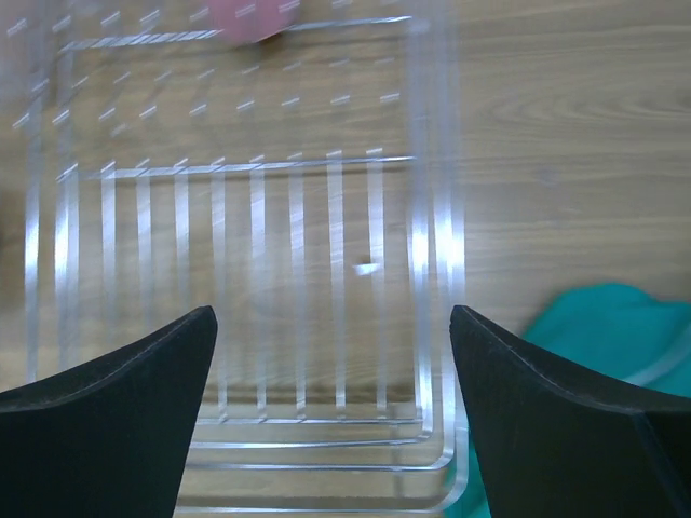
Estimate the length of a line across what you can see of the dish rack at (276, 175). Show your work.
Actual span ≈ 37.9 cm
Edges: (17, 257), (463, 257)
Apparent span = 463 - 17 = 446 px
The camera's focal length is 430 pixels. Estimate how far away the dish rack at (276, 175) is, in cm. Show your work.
Depth = focal length * actual span / apparent span = 430 * 37.9 / 446 = 36.5 cm
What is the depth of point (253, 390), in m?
0.342
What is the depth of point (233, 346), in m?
0.344
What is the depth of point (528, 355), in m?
0.097
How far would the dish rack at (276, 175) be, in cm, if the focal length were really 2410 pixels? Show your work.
Depth = focal length * actual span / apparent span = 2410 * 37.9 / 446 = 204.8 cm
